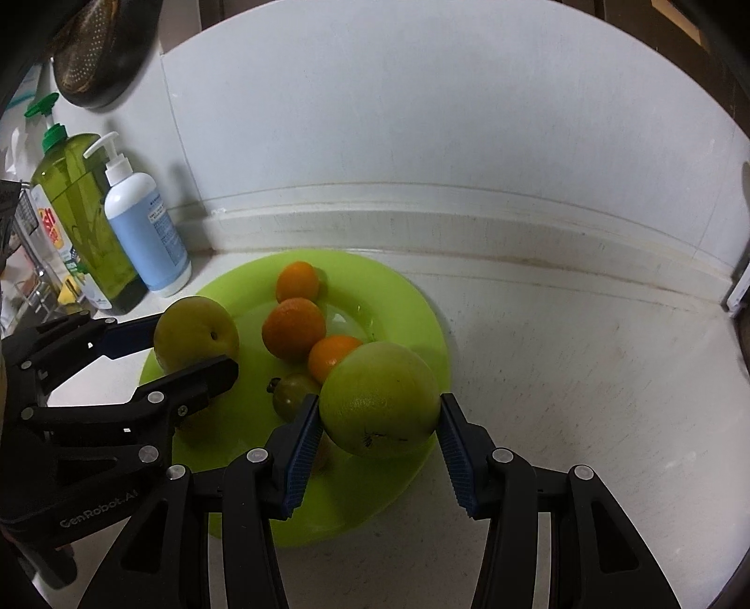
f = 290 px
Operator: How far is the green plate at [365, 301] from where the picture was taken? Reply in plain English.
Robot: The camera is separated from the green plate at [365, 301] by 20.4 cm.
Operator: Give me the range from the camera to the large green fruit at [381, 398]. Reply in plain English.
Robot: The z-distance from the camera to the large green fruit at [381, 398] is 9.7 cm.
Operator: How wide does the large green fruit at [381, 398] measure? Reply in plain English.
Robot: The estimated width of the large green fruit at [381, 398] is 4.6 cm.
